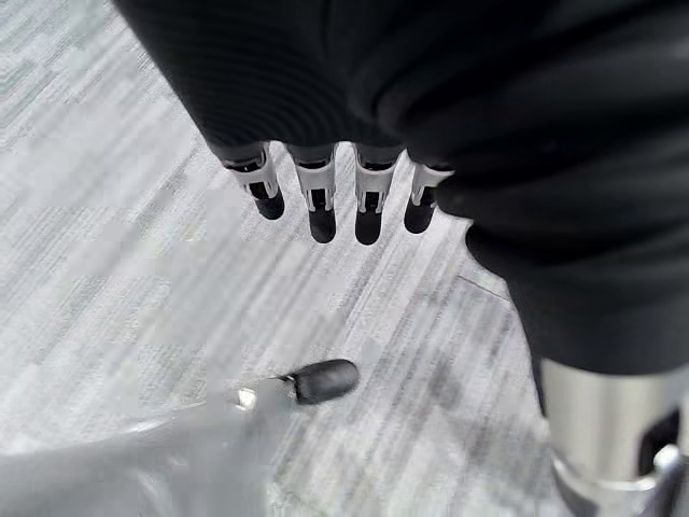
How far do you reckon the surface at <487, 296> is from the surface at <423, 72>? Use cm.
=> 61.7
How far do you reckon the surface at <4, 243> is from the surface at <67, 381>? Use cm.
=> 28.7
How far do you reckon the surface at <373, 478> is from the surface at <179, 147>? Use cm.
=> 70.3
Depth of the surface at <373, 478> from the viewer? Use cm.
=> 53.9
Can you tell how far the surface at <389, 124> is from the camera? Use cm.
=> 6.2
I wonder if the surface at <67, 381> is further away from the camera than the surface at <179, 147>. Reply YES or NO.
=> NO
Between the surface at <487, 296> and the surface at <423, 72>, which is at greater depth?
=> surface at <487, 296>
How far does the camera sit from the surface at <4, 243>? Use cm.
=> 60.8
